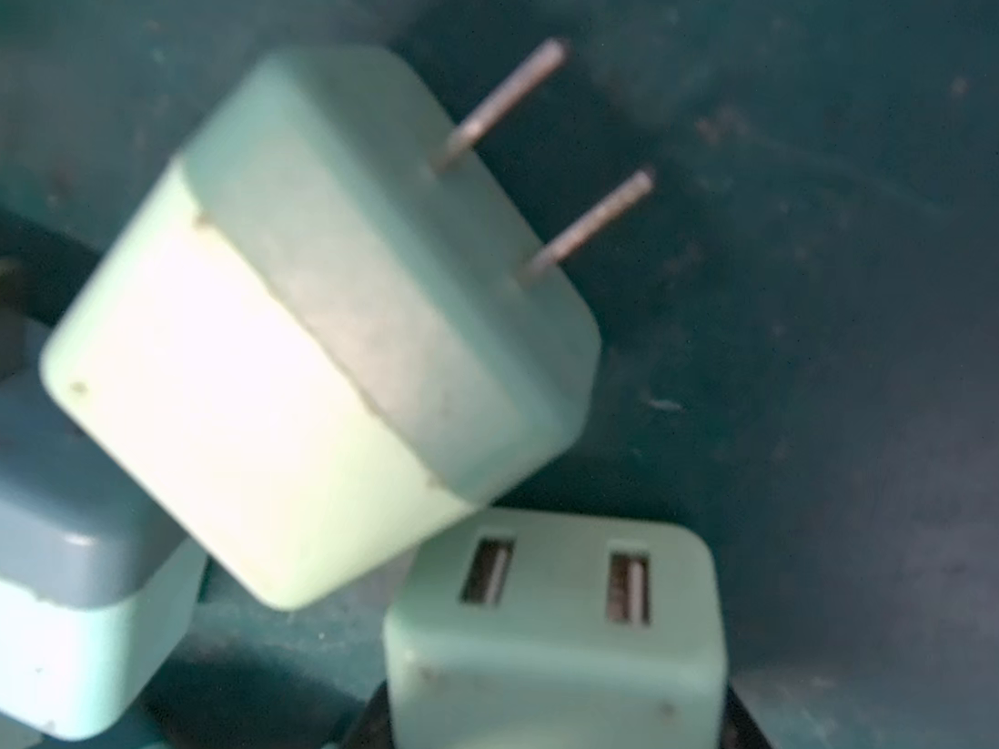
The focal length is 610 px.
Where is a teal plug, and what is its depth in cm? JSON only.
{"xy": [553, 620], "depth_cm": 7.2}
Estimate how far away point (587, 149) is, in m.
0.070
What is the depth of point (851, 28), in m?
0.062
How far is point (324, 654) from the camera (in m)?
0.110
